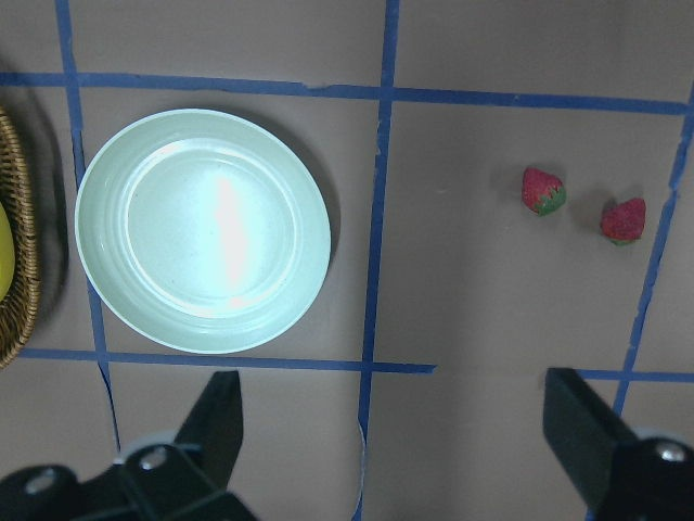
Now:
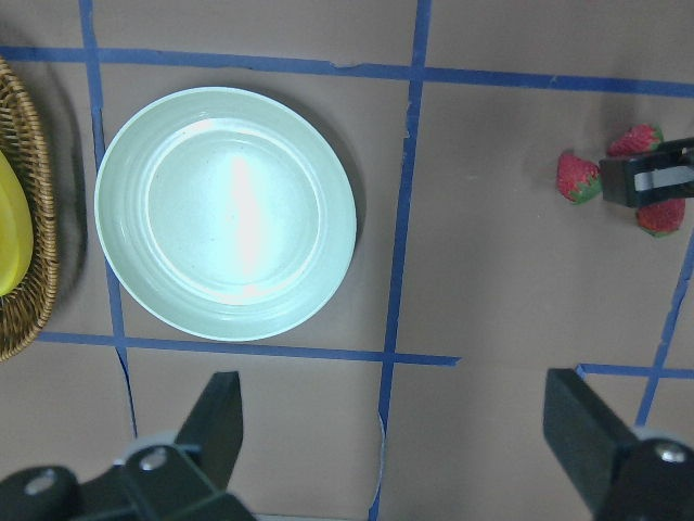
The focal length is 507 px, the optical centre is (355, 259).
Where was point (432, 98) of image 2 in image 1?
[401, 116]
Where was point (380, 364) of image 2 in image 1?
[358, 373]
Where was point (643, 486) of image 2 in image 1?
on the gripper
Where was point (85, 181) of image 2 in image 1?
[65, 201]
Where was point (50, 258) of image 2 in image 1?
[31, 276]
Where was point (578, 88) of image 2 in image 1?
[539, 105]
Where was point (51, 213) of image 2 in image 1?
[32, 232]
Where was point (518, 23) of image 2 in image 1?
[481, 45]
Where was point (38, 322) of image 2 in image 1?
[20, 339]
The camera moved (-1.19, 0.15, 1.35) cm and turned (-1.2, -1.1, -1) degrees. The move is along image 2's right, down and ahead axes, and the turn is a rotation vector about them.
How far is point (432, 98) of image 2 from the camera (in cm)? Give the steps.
Match in image 1: (401, 116)
Lens distortion: small
Corrected for the turn = (401, 116) rotated by (1.2, 1.1, 1) degrees = (414, 105)
Shift in x = 414 − 432 = -18 px
Pixels from centre = 414 − 355 = 59 px
Depth = (focal length × move right − pixels from centre × move ahead) / shift = (507 × (-1.19) − 59 × 1.35) / (-18) = (-603.33 − 79.65) / (-18) = -682.98 / (-18) = 37.9 cm
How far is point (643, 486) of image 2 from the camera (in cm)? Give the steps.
Match in image 1: it moves with the camera, so can't triangulate
Depth by eye ≈ 8.8 cm
